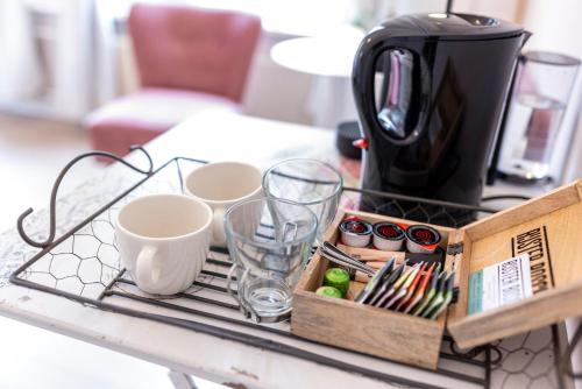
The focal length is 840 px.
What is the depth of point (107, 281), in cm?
86.7
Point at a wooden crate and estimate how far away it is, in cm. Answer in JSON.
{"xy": [364, 317], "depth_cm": 77.1}
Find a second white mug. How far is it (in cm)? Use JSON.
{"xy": [224, 190], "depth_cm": 99.4}
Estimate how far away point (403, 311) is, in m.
0.768
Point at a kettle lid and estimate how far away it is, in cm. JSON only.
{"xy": [452, 27], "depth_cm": 89.1}
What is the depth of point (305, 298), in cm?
78.0
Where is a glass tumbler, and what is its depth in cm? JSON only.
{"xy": [268, 254], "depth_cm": 80.1}
